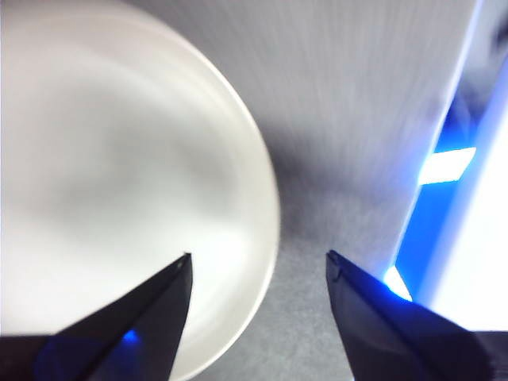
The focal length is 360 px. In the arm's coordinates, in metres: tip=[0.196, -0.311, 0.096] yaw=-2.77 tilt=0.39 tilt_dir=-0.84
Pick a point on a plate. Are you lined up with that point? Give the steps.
Plate: pixel (136, 164)
Where the gripper would land: (281, 235)
Offset right in the image ≈ -0.086 m
Offset up in the image ≈ 0.044 m
Image right, in the arm's axes = (cos(yaw), sin(yaw)) = (cos(-2.77), sin(-2.77)) = (-0.932, -0.363)
Image up, in the arm's axes = (-sin(yaw), cos(yaw)) = (0.363, -0.932)
Move = offset right × image right + offset up × image up = -0.086 × (-0.932, -0.363) + 0.044 × (0.363, -0.932) = (0.096, -0.010) m
Goal = tip + move = (0.196, -0.311) + (0.096, -0.010) = (0.292, -0.321) m
Distance to move = √(0.096² + (-0.010)²) = 0.097 m
Lined up (within 0.02 m)? 0.097 ≥ 0.02, so no
